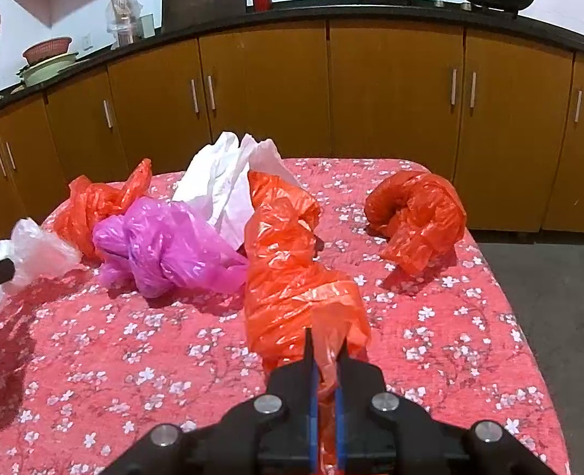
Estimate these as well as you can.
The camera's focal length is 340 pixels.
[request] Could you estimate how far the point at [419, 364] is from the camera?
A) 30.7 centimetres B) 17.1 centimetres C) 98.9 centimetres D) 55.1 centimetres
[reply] B)
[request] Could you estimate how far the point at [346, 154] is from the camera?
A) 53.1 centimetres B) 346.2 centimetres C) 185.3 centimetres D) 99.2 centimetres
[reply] D)
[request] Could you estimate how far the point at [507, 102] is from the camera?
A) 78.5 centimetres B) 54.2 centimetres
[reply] A)
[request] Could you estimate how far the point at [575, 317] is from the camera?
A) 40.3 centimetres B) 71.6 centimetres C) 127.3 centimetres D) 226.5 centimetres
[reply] B)
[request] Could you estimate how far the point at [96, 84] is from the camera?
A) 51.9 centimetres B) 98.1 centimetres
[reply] B)
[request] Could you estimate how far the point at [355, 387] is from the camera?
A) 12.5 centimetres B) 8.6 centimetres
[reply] B)
